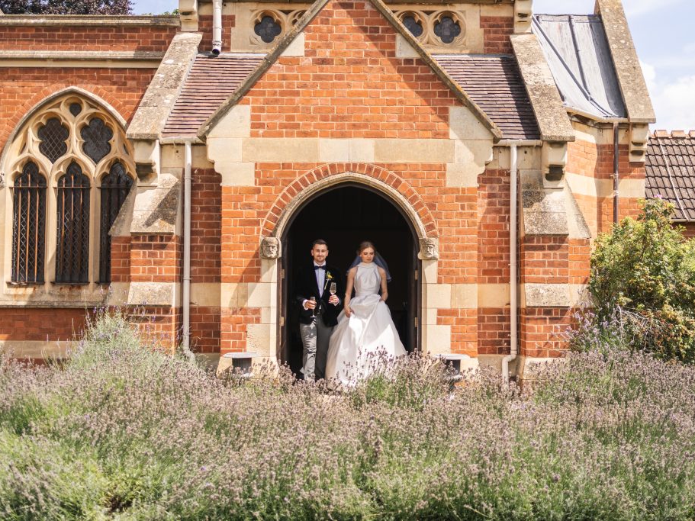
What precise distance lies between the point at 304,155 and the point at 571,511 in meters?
5.68

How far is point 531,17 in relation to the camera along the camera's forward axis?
35.6 ft

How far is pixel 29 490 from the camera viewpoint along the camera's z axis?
4630 mm

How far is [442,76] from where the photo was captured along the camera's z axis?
870 centimetres

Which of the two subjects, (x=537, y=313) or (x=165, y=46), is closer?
(x=537, y=313)

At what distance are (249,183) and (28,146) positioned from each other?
499 cm

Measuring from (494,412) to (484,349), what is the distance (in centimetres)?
320

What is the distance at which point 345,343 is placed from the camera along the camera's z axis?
29.8 feet

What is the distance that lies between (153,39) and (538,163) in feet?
22.8

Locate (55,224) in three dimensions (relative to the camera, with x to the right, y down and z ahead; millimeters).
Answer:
(-4965, -609, 11337)

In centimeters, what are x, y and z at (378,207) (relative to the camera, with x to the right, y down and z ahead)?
(63, -109, 1348)

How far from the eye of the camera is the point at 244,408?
5877 millimetres

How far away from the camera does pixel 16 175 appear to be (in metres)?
11.5

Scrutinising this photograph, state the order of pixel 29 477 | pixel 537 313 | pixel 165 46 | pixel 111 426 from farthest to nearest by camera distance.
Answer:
pixel 165 46 > pixel 537 313 > pixel 111 426 > pixel 29 477

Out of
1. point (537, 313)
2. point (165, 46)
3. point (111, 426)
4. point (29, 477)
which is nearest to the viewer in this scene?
point (29, 477)

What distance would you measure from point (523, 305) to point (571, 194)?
1.80m

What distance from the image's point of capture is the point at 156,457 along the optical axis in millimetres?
5052

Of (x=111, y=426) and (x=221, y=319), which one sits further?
(x=221, y=319)

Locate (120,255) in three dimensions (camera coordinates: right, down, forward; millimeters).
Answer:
(-3243, -76, 9494)

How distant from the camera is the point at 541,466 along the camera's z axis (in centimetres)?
488

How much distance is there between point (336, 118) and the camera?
884cm

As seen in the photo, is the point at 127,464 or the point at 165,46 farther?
the point at 165,46

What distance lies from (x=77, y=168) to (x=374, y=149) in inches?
226
